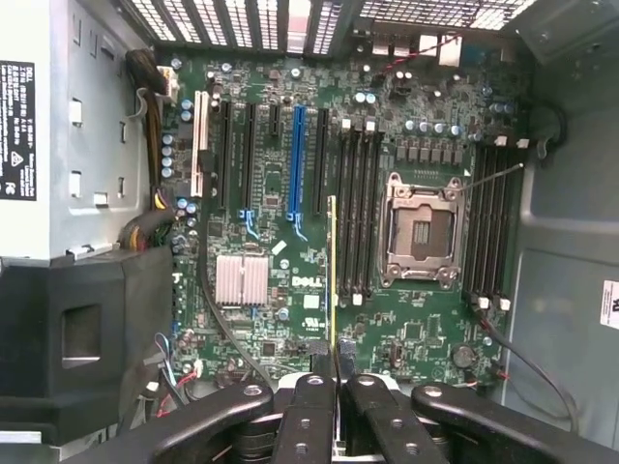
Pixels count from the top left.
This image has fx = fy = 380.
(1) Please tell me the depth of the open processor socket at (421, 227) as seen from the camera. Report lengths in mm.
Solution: 341 millimetres
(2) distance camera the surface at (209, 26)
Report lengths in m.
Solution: 0.276 metres
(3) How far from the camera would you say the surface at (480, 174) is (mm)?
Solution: 341 millimetres
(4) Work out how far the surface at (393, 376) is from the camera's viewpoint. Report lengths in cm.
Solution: 35.6 centimetres
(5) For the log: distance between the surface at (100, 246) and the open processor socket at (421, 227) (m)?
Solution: 0.254 metres
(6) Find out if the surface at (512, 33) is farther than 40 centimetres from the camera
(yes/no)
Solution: No
